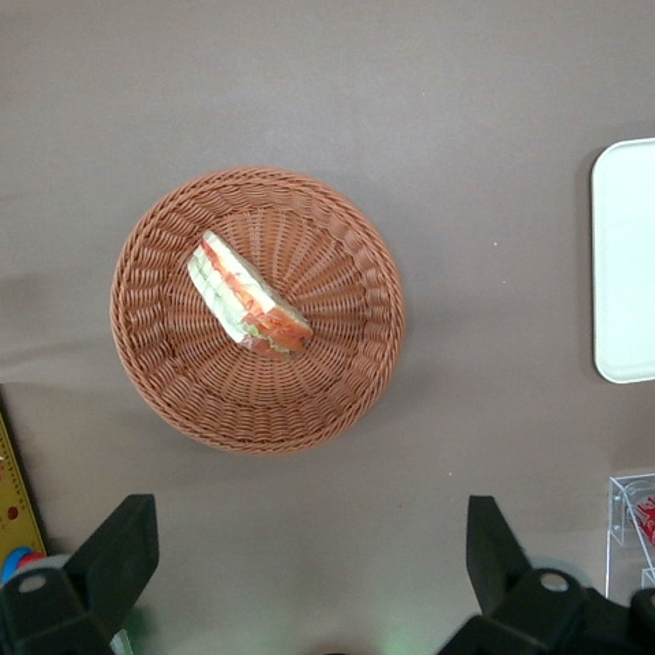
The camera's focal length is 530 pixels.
The sandwich is out of line with the gripper, and to fix that it must be moved in the image to the right.
The displacement taking the round reddish-brown wicker basket located at column 340, row 369 to the sandwich located at column 247, row 298, expressed in the camera's left/right, up/down and forward/back, is 77 mm to the left, 70 mm up and 121 mm back.
